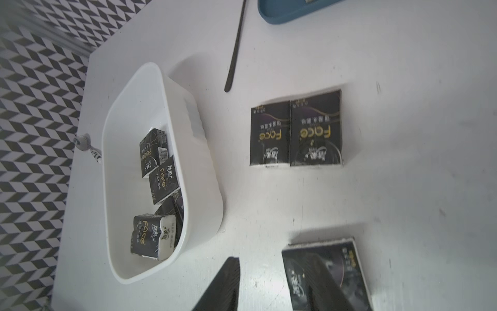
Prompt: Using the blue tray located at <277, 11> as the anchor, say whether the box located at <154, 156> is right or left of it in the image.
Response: left

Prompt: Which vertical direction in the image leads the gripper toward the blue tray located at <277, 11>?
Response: up

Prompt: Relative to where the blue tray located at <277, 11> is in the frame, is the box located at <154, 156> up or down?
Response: down

